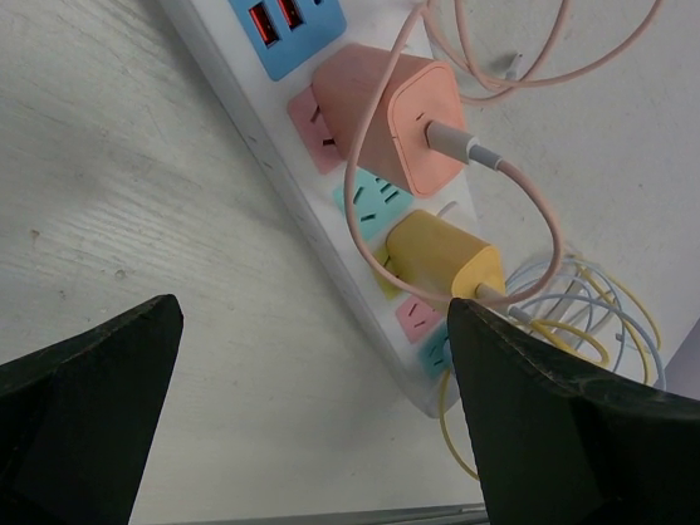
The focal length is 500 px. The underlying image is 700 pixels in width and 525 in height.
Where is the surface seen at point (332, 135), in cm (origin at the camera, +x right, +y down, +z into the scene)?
(-0.7, -4.8, 18.4)

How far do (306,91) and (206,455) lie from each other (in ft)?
0.650

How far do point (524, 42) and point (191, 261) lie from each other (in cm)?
21.0

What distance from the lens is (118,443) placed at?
0.353 feet

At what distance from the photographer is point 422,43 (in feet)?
0.639

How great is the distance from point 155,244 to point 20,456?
12.9 centimetres

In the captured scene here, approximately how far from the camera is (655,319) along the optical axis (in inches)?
23.82

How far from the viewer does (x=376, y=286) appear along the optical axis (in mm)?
239

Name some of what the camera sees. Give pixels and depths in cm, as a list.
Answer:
- pink plug (396,123): 14.8 cm
- yellow plug (439,261): 20.5 cm

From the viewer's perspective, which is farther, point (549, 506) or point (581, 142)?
point (581, 142)

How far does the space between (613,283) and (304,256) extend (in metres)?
0.355

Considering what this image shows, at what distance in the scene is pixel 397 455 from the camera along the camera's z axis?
38.4cm

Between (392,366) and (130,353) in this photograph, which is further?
(392,366)

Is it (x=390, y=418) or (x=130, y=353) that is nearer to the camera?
(x=130, y=353)

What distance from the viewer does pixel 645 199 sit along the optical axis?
17.33 inches

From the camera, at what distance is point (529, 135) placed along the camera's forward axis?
0.305 metres

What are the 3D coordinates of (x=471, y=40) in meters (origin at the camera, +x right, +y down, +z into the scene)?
(0.061, -0.110, 0.245)

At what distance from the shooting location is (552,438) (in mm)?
82
